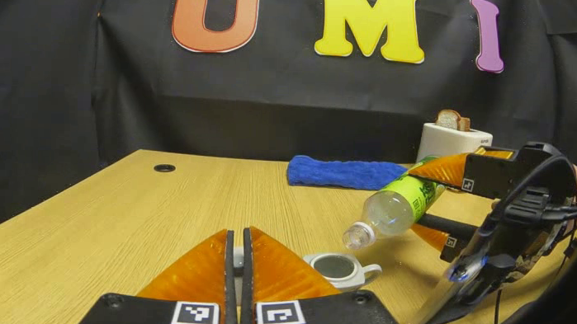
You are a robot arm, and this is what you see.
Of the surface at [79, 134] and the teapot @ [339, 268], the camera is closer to the teapot @ [339, 268].
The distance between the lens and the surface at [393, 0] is 602 millimeters.
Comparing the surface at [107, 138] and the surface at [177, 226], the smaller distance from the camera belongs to the surface at [177, 226].
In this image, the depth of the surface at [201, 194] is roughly 471 millimeters.
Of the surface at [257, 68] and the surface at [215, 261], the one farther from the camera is the surface at [257, 68].
